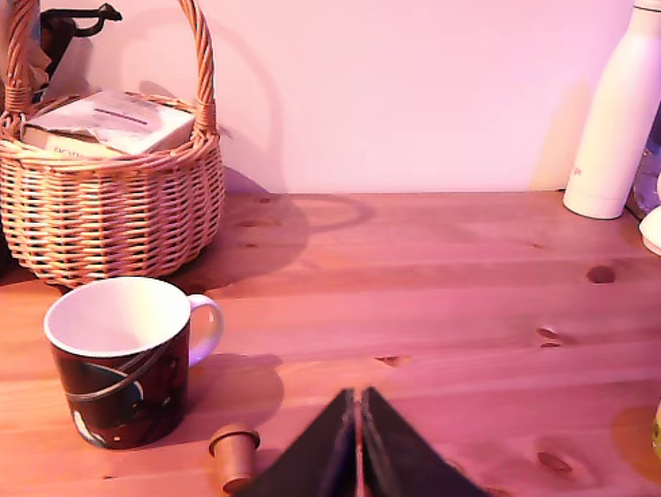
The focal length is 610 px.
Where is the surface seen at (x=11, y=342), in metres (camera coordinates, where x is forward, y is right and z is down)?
(0.443, -0.231, 0.068)

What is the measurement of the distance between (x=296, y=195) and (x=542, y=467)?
16.28 inches

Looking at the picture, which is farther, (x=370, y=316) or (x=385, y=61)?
(x=385, y=61)

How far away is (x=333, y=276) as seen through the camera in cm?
55.5

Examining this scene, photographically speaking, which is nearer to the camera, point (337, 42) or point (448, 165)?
point (337, 42)

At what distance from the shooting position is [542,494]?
0.359m

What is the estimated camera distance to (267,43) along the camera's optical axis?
617mm

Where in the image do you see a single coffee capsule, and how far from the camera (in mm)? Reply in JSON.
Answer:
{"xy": [234, 457], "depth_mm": 351}

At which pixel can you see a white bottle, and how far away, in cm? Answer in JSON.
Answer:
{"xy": [621, 106], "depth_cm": 64.1}

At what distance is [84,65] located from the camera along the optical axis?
1.953 ft

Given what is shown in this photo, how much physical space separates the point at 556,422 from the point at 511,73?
0.410 m

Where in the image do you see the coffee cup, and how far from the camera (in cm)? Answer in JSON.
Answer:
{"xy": [123, 359], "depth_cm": 32.7}

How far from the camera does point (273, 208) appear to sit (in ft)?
2.188

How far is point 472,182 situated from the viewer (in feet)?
2.429

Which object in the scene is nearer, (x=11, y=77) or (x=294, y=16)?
(x=11, y=77)

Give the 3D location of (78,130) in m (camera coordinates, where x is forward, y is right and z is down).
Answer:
(0.464, -0.188, -0.089)

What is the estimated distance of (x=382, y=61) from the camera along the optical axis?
64.6 cm

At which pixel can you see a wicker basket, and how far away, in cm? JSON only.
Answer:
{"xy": [109, 199], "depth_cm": 44.4}

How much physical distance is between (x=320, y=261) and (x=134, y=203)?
7.39 inches

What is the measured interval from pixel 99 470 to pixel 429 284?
317 mm

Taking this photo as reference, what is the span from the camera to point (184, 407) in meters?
0.385

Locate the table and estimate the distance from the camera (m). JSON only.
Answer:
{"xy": [463, 293], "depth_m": 0.545}
